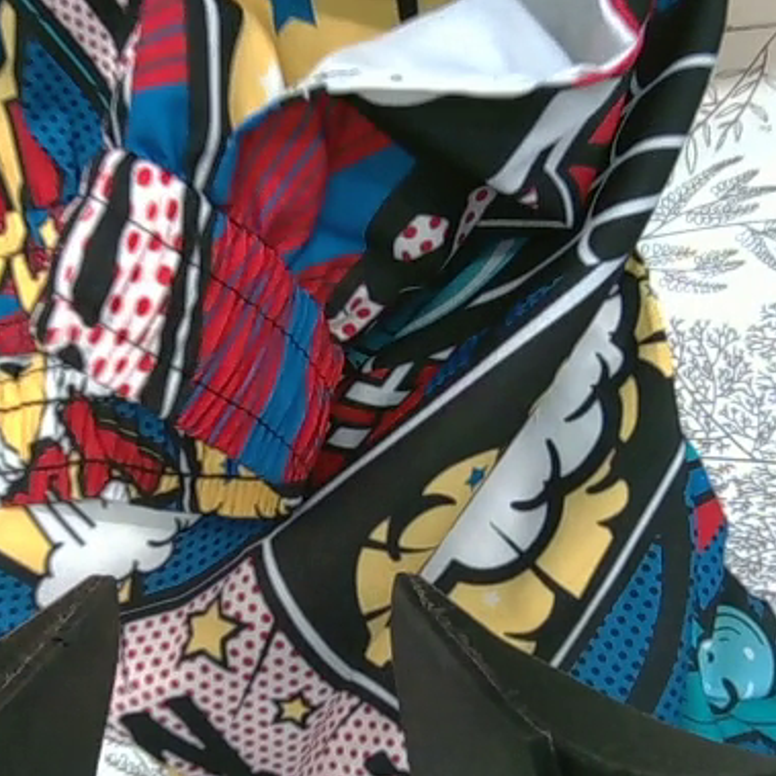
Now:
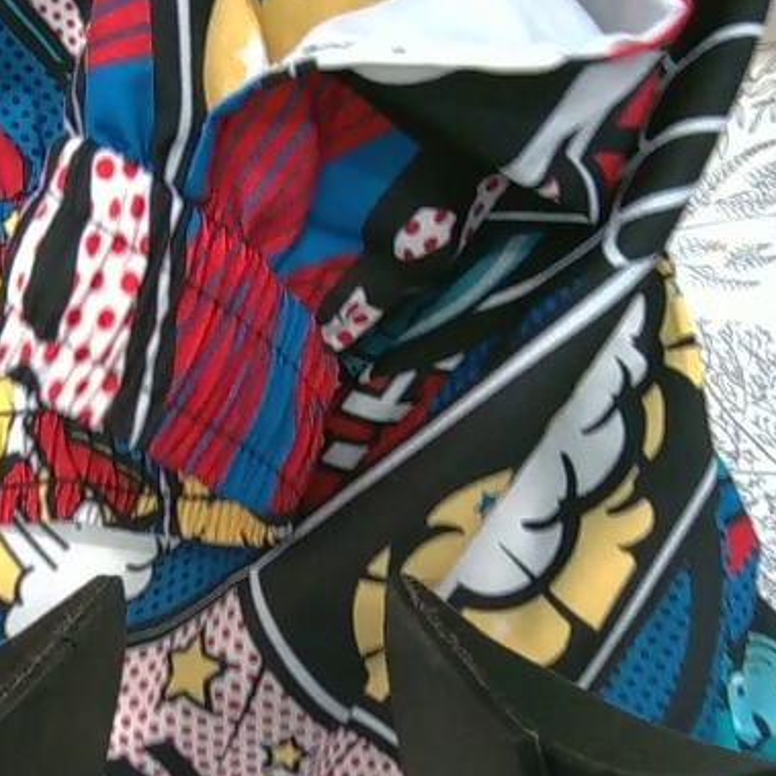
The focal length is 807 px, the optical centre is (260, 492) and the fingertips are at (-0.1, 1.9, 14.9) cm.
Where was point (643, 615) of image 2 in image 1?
[620, 584]
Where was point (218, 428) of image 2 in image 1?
[237, 405]
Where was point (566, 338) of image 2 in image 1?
[545, 331]
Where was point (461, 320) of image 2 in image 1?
[454, 316]
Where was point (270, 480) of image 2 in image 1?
[283, 454]
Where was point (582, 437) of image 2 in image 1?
[565, 424]
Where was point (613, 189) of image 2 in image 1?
[586, 198]
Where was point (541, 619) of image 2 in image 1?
[528, 590]
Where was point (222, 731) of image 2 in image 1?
[236, 687]
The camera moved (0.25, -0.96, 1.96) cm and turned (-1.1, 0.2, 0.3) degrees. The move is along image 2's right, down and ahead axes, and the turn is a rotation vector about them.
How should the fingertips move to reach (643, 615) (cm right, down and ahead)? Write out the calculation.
In image 1: (620, 584)
Lens distortion: small
With the camera's turn undone = (620, 584) rotated by (1.1, -0.2, -0.3) degrees = (616, 566)
Shift in y = 566 - 615 = -49 px
Pixels from centre = 566 - 492 = 74 px
Depth = (focal length · move down - pixels from centre · move ahead) / shift = (807 · (-0.96) - 74 · 1.96) / (-49) = (-774.72 - 145.04) / (-49) = -919.76 / (-49) = 18.8 cm
Right of the camera = (x - centre x) · depth / focal length = (643 - 260) · 18.8 / 807 = 8.9 cm
Down from the camera = (y - centre y) · depth / focal length = (615 - 492) · 18.8 / 807 = 2.9 cm
From the fingertips = (right, down, depth) - fingertips = (8.9, 2.9, 18.8) - (-0.1, 1.9, 14.9) = (9.0, 1.0, 3.9) cm
Would the fingertips close on that exact spot? no
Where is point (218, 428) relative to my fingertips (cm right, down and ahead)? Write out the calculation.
In image 1: (237, 405)
Lens distortion: small
With the camera's turn undone = (237, 405) rotated by (1.1, -0.2, -0.3) degrees = (234, 389)
Shift in y = 389 - 428 = -39 px
Pixels from centre = 389 - 492 = -103 px
Depth = (focal length · move down - pixels from centre · move ahead) / shift = (807 · (-0.96) - (-103) · 1.96) / (-39) = (-774.72 - (-201.88)) / (-39) = -572.84 / (-39) = 14.7 cm
Right of the camera = (x - centre x) · depth / focal length = (218 - 260) · 14.7 / 807 = -0.8 cm
Down from the camera = (y - centre y) · depth / focal length = (428 - 492) · 14.7 / 807 = -1.2 cm
From the fingertips = (right, down, depth) - fingertips = (-0.8, -1.2, 14.7) - (-0.1, 1.9, 14.9) = (-0.7, -3.1, -0.2) cm
Would the fingertips close on that exact spot? no
